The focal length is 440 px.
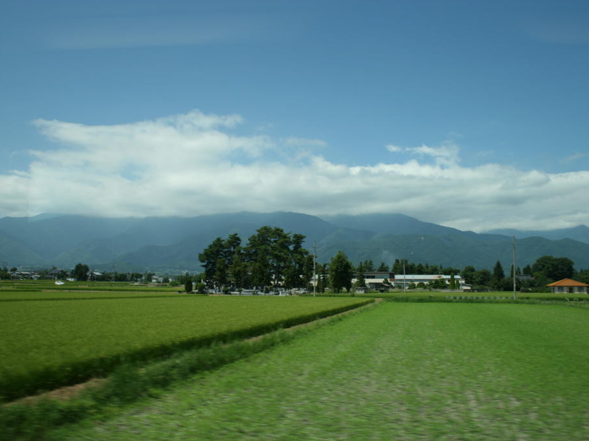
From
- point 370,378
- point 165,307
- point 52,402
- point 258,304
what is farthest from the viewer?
point 258,304

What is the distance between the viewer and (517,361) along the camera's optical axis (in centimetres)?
1363

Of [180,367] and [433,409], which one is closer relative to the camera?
[433,409]

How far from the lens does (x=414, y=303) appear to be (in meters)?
64.7

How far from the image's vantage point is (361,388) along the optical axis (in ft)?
32.3

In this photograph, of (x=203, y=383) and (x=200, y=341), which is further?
(x=200, y=341)

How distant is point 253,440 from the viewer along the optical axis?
21.1ft

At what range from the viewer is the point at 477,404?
8584mm

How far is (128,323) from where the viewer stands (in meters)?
19.1

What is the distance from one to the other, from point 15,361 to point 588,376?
538 inches

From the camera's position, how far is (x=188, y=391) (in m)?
9.50

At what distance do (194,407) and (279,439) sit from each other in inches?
92.8

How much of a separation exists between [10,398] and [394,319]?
26.7 meters

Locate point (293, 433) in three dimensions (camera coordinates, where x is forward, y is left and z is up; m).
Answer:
(6.74, 0.02, -3.23)

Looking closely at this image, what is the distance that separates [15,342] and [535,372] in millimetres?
13977

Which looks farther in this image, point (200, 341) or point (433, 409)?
point (200, 341)

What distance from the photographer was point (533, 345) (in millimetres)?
17632

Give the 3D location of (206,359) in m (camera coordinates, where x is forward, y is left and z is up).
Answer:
(12.41, 2.47, -3.92)

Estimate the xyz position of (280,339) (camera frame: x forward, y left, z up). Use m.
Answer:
(18.49, 0.60, -4.96)

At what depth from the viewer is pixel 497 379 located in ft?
35.6

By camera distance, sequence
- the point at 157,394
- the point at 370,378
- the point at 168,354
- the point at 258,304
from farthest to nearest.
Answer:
the point at 258,304, the point at 168,354, the point at 370,378, the point at 157,394

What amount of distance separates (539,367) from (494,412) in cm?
563

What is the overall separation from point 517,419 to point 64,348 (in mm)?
10319
